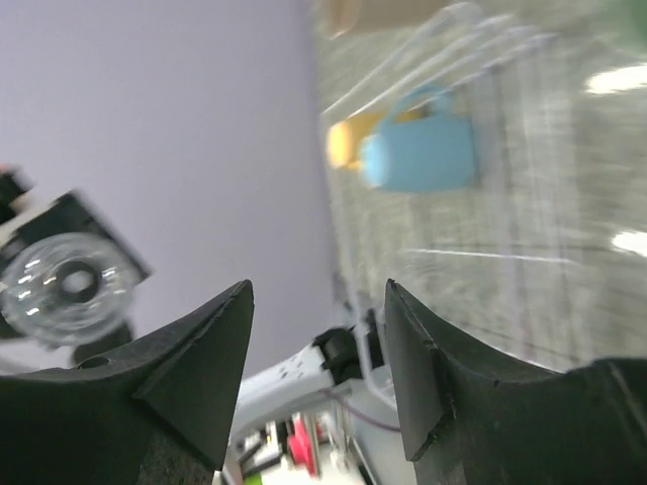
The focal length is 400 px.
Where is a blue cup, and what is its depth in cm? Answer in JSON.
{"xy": [421, 156], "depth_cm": 41.6}
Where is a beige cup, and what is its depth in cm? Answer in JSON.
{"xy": [365, 17], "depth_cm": 41.9}
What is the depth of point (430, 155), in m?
0.418
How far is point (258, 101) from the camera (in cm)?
84.0
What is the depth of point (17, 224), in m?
0.329
